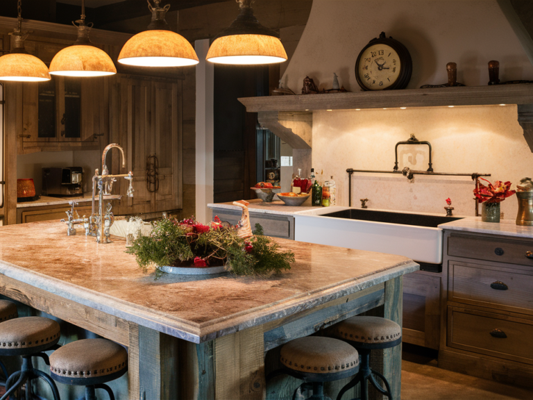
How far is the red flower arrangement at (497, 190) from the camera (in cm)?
388.1
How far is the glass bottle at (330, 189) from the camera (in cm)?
503.1
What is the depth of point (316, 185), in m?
5.04
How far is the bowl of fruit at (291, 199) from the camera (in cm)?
491.0
